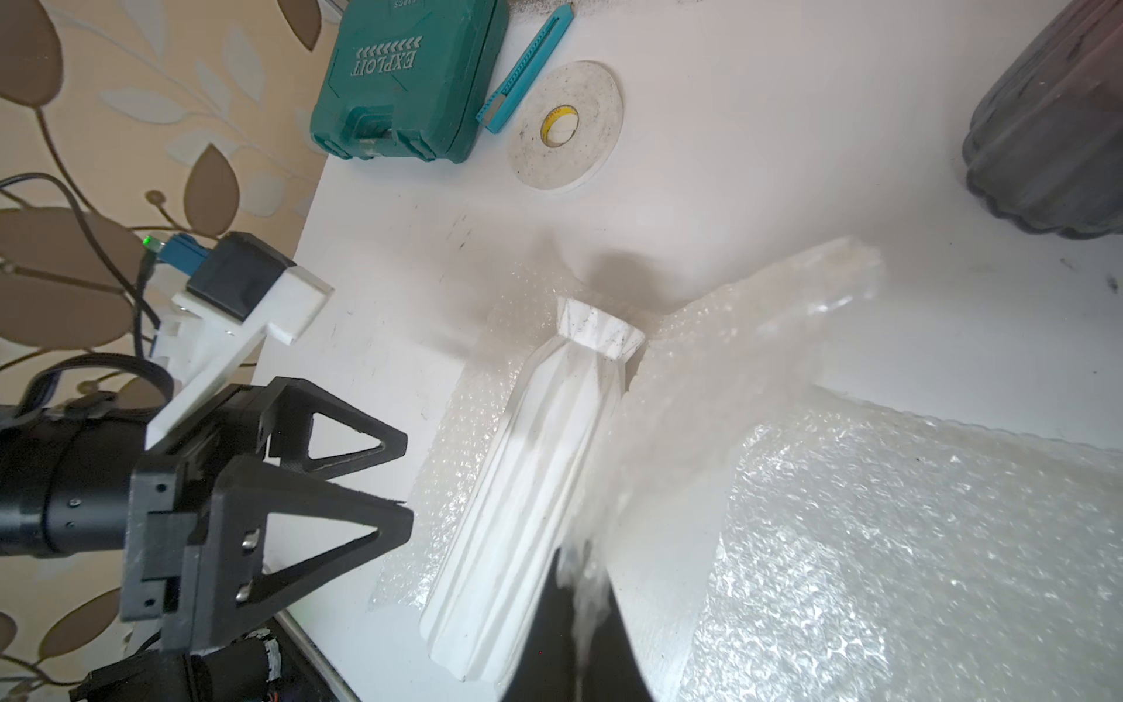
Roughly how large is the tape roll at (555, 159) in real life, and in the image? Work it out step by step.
Physical size: about 12.4 cm
Opposite edges: (545, 190), (590, 62)
Size in the image = sqrt((590 - 545)^2 + (190 - 62)^2) = 136 px
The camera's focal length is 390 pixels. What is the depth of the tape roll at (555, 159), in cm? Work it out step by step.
Depth = focal length * physical size / size in the image = 390 * 12.4 / 136 = 35.6 cm
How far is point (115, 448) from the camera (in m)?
0.173
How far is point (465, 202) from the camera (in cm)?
42.3
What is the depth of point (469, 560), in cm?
30.1
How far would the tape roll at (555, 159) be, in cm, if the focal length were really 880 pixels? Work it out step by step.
Depth = focal length * physical size / size in the image = 880 * 12.4 / 136 = 80.2 cm
